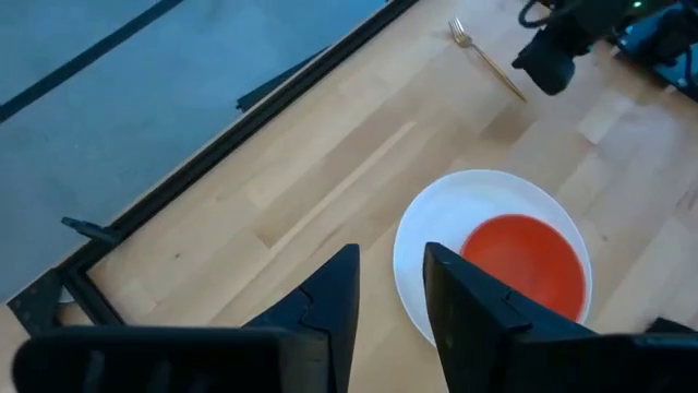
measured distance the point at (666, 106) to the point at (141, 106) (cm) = 161
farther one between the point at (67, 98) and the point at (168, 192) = point at (67, 98)
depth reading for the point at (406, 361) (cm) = 44
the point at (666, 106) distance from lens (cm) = 58
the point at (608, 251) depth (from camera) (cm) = 50
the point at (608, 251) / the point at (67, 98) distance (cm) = 182
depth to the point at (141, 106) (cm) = 140
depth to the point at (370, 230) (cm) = 49
